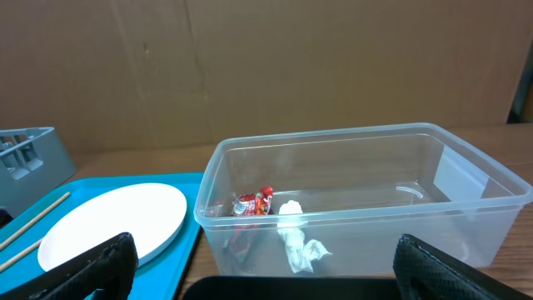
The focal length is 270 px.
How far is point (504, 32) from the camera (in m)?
0.531
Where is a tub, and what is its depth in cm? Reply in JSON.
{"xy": [466, 180], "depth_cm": 32.3}
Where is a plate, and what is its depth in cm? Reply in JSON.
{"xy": [112, 221], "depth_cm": 40.5}
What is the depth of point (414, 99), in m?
0.594
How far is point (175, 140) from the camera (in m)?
0.652
